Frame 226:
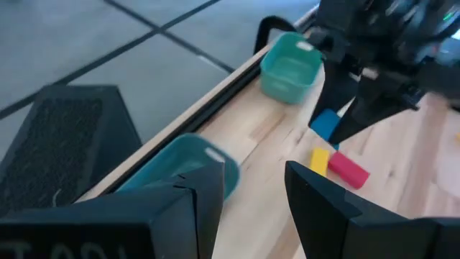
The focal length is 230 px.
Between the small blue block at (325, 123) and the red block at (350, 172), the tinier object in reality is the small blue block.
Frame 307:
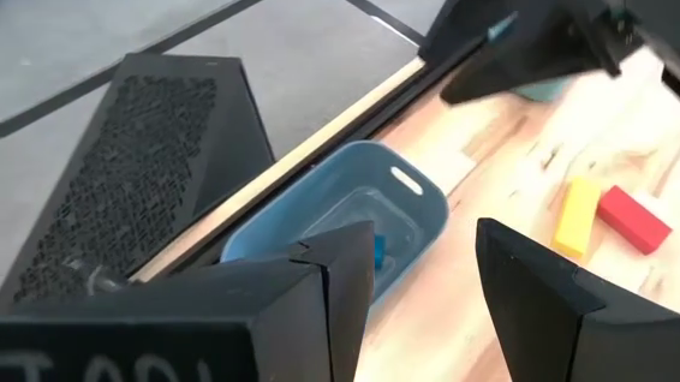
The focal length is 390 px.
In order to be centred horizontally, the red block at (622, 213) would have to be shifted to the left.
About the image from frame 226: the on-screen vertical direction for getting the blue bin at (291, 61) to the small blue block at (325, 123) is down
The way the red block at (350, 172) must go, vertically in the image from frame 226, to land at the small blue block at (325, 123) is up.
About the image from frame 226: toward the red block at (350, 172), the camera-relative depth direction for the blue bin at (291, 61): closer
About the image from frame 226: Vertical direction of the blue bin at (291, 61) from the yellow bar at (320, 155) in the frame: up
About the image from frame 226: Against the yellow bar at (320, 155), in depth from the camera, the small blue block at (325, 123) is closer.
